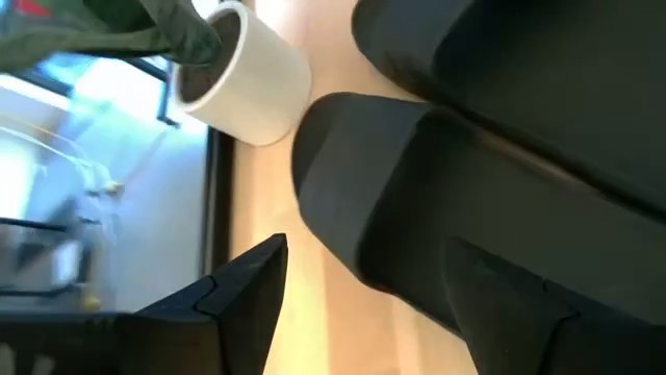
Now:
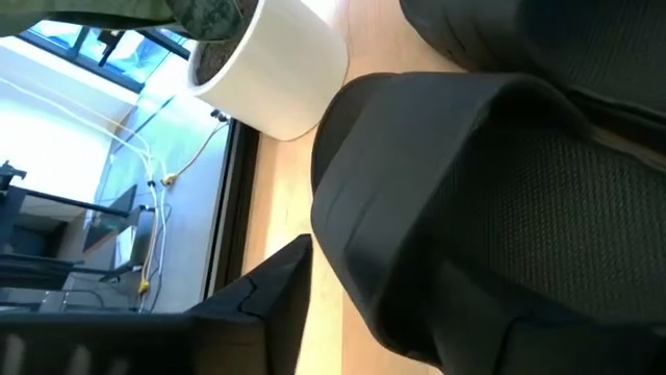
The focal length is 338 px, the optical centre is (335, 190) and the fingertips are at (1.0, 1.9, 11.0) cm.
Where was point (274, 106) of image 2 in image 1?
[252, 118]
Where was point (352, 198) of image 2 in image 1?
[328, 198]
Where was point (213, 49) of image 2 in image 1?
[197, 71]
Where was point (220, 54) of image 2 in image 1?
[204, 76]
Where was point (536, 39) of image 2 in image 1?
[449, 77]
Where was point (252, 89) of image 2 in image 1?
[236, 105]
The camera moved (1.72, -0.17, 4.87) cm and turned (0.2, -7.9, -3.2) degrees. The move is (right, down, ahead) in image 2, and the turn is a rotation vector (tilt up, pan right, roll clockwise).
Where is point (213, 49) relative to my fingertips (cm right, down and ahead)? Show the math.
In image 1: (197, 71)
Lens distortion: small
Corrected for the turn = (197, 71) rotated by (-0.2, 7.9, 3.2) degrees = (255, 72)
Parallax in x = 255 − 213 = 42 px
Pixels from centre = 255 − 335 = -80 px
Depth = (focal length × move right − pixels from centre × move ahead) ÷ parallax = (338 × 1.72 − (-80) × 4.87) ÷ 42 = (581.36 − (-389.6)) ÷ 42 = 970.96 ÷ 42 = 23.1 cm
Right of the camera = (x − centre x) × depth ÷ focal length = (213 − 335) × 23.1 ÷ 338 = -8.3 cm
Down from the camera = (y − centre y) × depth ÷ focal length = (49 − 190) × 23.1 ÷ 338 = -9.6 cm
Offset = (right, down, depth) − fingertips = (-8.3, -9.6, 23.1) − (1.0, 1.9, 11.0) = (-9.3, -11.5, 12.1) cm
If I closed now, would that point be between the fingertips? no
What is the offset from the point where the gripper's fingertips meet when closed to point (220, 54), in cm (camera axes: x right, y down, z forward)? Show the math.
In image 1: (204, 76)
Lens distortion: small
Corrected for the turn = (204, 76) rotated by (-0.2, 7.9, 3.2) degrees = (261, 76)
Parallax in x = 261 − 220 = 41 px
Pixels from centre = 261 − 335 = -74 px
Depth = (focal length × move right − pixels from centre × move ahead) ÷ parallax = (338 × 1.72 − (-74) × 4.87) ÷ 41 = (581.36 − (-360.38)) ÷ 41 = 941.74 ÷ 41 = 23.0 cm
Right of the camera ≈ -8.0 cm
Down from the camera ≈ -9.3 cm
Offset = (right, down, depth) − fingertips = (-8.0, -9.3, 23.0) − (1.0, 1.9, 11.0) = (-9.0, -11.2, 12.0) cm
If I closed now, would that point be between the fingertips? no
